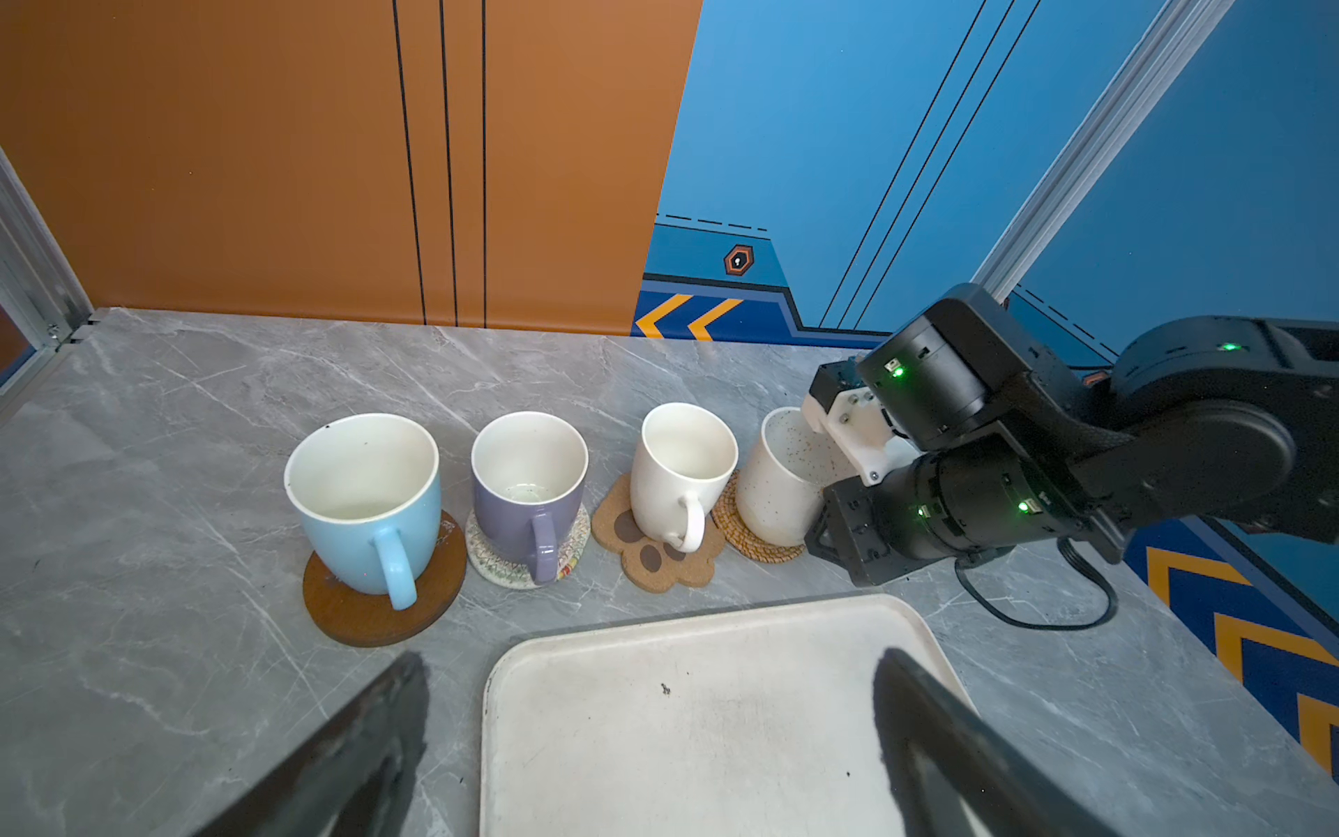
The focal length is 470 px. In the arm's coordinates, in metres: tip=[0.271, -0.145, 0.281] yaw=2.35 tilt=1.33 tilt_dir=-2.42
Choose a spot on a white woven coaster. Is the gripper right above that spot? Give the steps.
White woven coaster: pixel (499, 569)
Where the gripper would land: below the picture
Error right in the picture ≈ -0.056 m
Error up in the picture ≈ 0.174 m
Picture right, in the arm's axes = (cos(yaw), sin(yaw)) = (cos(2.35), sin(2.35)) = (-0.703, 0.711)
Picture up, in the arm's axes = (-sin(yaw), cos(yaw)) = (-0.711, -0.703)
Move = error right × picture right + error up × picture up = -0.056 × (-0.703, 0.711) + 0.174 × (-0.711, -0.703) = (-0.084, -0.162) m
New position = tip + move = (0.271, -0.145) + (-0.084, -0.162) = (0.187, -0.307) m
Distance to move = √((-0.084)² + (-0.162)²) = 0.182 m
Lined up (within 0.02 m)? 0.182 ≥ 0.02, so no
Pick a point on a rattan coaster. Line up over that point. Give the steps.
Rattan coaster: pixel (754, 545)
Where the gripper would land: below the picture
Error right in the picture ≈ 0.173 m
Error up in the picture ≈ 0.228 m
Picture right, in the arm's axes = (cos(yaw), sin(yaw)) = (cos(2.35), sin(2.35)) = (-0.703, 0.711)
Picture up, in the arm's axes = (-sin(yaw), cos(yaw)) = (-0.711, -0.703)
Move = error right × picture right + error up × picture up = 0.173 × (-0.703, 0.711) + 0.228 × (-0.711, -0.703) = (-0.284, -0.037) m
New position = tip + move = (0.271, -0.145) + (-0.284, -0.037) = (-0.013, -0.182) m
Distance to move = √((-0.284)² + (-0.037)²) = 0.286 m
Lined up already (within 0.02 m)? 0.286 ≥ 0.02, so no
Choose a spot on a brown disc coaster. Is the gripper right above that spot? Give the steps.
Brown disc coaster: pixel (377, 616)
Where the gripper would land: below the picture
Error right in the picture ≈ -0.129 m
Error up in the picture ≈ 0.128 m
Picture right, in the arm's axes = (cos(yaw), sin(yaw)) = (cos(2.35), sin(2.35)) = (-0.703, 0.711)
Picture up, in the arm's axes = (-sin(yaw), cos(yaw)) = (-0.711, -0.703)
Move = error right × picture right + error up × picture up = -0.129 × (-0.703, 0.711) + 0.128 × (-0.711, -0.703) = (0.000, -0.182) m
New position = tip + move = (0.271, -0.145) + (0.000, -0.182) = (0.271, -0.327) m
Distance to move = √(0.000² + (-0.182)²) = 0.182 m
Lined up (within 0.02 m)? 0.182 ≥ 0.02, so no
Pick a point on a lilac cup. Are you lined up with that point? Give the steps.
Lilac cup: pixel (528, 485)
Where the gripper would land: below the picture
Error right in the picture ≈ -0.048 m
Error up in the picture ≈ 0.249 m
Picture right, in the arm's axes = (cos(yaw), sin(yaw)) = (cos(2.35), sin(2.35)) = (-0.703, 0.711)
Picture up, in the arm's axes = (-sin(yaw), cos(yaw)) = (-0.711, -0.703)
Move = error right × picture right + error up × picture up = -0.048 × (-0.703, 0.711) + 0.249 × (-0.711, -0.703) = (-0.143, -0.209) m
New position = tip + move = (0.271, -0.145) + (-0.143, -0.209) = (0.128, -0.354) m
Distance to move = √((-0.143)² + (-0.209)²) = 0.253 m
Lined up (within 0.02 m)? 0.253 ≥ 0.02, so no
